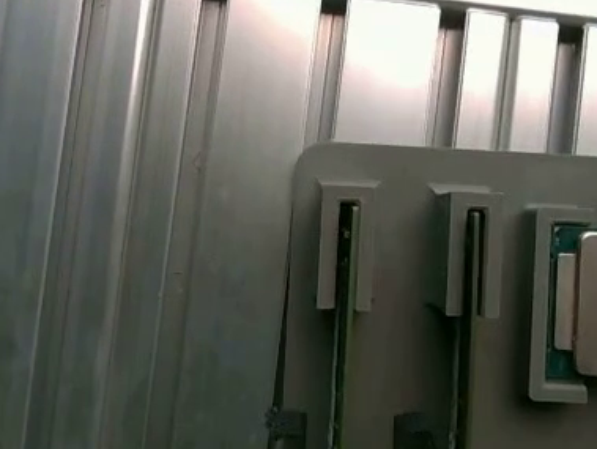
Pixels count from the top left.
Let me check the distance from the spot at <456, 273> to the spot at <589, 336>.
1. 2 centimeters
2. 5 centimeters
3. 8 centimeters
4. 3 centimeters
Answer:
2
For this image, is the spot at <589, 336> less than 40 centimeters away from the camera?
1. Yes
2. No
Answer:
1
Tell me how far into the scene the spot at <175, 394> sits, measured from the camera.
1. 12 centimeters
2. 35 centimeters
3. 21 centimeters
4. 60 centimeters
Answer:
3
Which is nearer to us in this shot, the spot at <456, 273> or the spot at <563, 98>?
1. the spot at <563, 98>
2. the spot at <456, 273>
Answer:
2
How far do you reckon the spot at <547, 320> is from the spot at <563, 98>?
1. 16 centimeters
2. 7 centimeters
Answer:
2
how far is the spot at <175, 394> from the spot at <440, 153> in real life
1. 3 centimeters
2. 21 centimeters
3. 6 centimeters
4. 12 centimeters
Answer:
4
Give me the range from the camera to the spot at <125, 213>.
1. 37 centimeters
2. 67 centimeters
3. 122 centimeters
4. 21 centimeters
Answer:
4
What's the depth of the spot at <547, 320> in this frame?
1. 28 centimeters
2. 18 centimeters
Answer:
2
